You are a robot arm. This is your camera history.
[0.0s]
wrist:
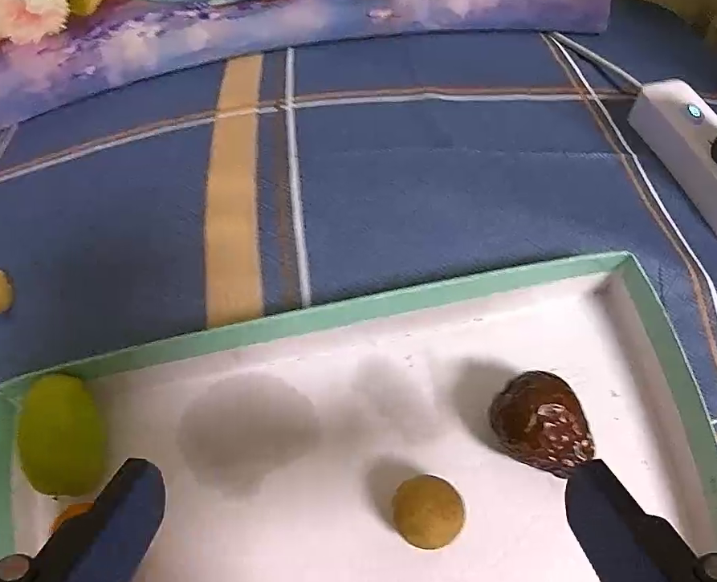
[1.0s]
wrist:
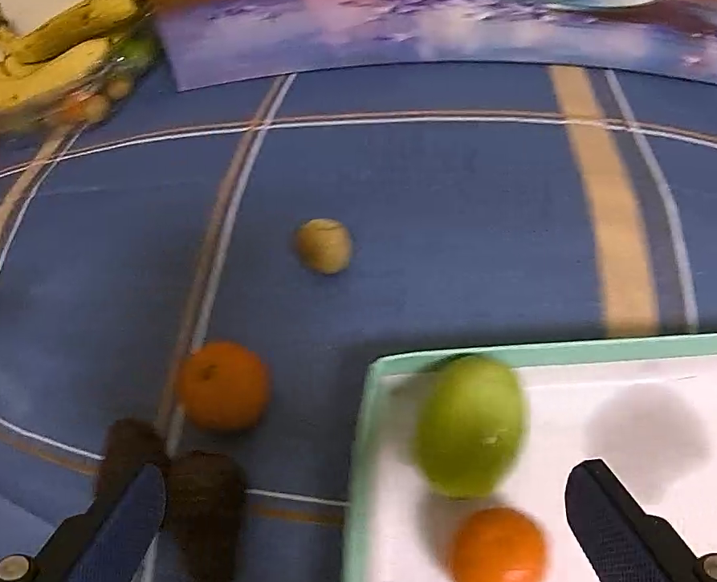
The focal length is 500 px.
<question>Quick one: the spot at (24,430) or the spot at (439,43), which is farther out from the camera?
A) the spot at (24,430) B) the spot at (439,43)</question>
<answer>B)</answer>
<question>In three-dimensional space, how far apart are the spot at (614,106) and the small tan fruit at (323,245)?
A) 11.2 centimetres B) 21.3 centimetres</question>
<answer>B)</answer>
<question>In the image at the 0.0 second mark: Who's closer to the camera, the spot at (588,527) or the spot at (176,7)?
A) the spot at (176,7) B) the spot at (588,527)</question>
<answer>B)</answer>
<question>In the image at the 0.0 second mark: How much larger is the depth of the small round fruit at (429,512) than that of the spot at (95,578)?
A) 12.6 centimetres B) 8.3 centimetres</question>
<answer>B)</answer>
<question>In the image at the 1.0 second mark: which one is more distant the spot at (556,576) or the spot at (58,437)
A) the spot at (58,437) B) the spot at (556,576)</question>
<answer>A)</answer>
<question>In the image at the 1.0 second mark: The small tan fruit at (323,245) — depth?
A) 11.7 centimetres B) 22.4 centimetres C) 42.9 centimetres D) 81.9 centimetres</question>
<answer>B)</answer>
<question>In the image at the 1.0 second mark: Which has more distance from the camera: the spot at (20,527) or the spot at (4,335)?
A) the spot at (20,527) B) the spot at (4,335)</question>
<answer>B)</answer>
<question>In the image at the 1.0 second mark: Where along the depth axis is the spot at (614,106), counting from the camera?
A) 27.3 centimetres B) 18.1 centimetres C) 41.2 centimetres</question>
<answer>A)</answer>
